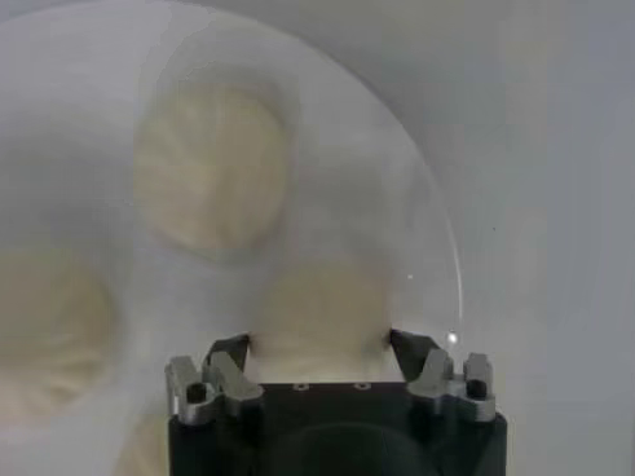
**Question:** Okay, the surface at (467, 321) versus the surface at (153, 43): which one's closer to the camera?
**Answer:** surface at (153, 43)

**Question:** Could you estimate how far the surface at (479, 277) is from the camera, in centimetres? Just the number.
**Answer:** 28.5

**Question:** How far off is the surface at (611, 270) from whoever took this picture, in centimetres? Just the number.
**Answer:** 32.2

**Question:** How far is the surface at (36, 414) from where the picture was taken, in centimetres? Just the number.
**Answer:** 18.7

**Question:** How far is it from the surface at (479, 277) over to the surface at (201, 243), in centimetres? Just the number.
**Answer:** 18.0

